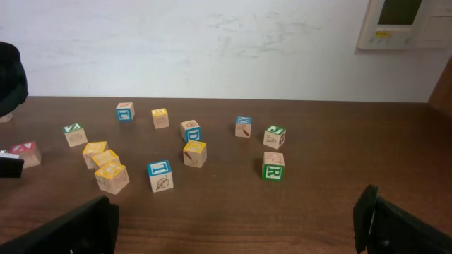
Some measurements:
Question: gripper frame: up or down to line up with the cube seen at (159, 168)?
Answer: Down.

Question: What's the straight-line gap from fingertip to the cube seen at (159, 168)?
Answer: 24.8 centimeters.

